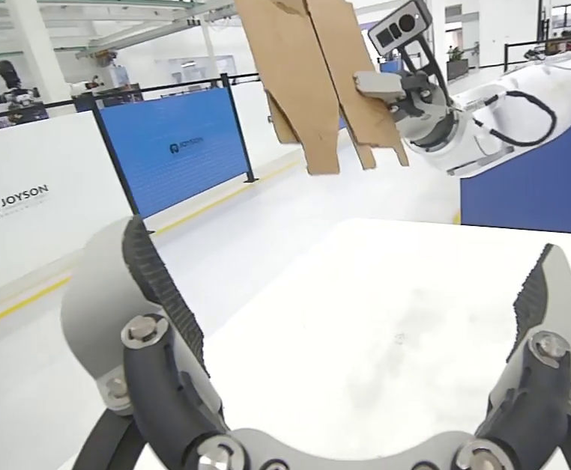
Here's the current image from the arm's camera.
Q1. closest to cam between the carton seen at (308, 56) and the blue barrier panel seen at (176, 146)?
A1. the carton

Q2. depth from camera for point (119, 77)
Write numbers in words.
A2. five hundred ninety-three centimetres

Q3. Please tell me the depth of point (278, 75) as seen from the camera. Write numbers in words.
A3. twenty-five centimetres

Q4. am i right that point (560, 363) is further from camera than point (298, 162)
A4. no

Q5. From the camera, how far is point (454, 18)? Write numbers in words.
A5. six hundred twelve centimetres

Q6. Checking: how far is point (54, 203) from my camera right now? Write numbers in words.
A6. two hundred seventy-four centimetres

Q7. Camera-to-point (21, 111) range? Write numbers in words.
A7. two hundred sixty-two centimetres

